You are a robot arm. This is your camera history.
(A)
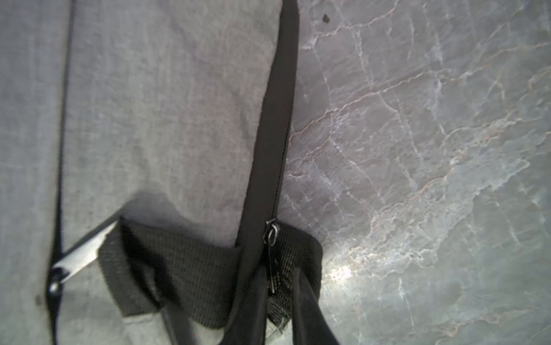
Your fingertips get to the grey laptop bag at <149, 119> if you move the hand 49 mm to the left, 71 mm up and 11 mm forward.
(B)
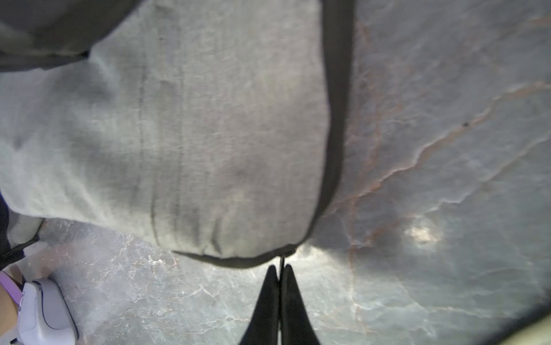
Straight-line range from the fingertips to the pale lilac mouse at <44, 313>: 371 mm.
